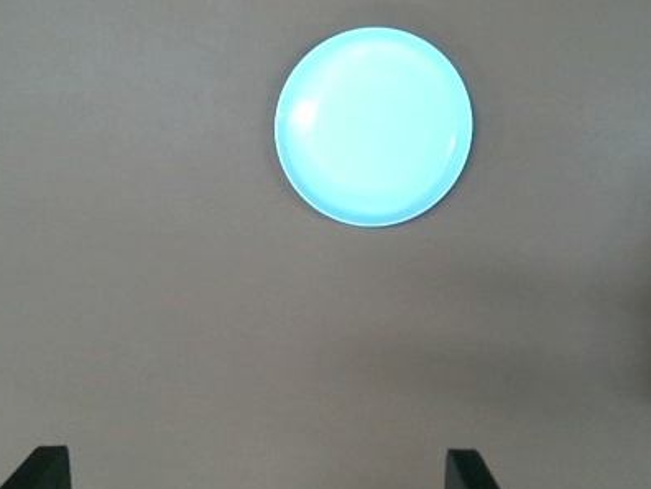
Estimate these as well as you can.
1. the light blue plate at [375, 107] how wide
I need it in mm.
187
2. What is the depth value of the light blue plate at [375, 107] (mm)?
611
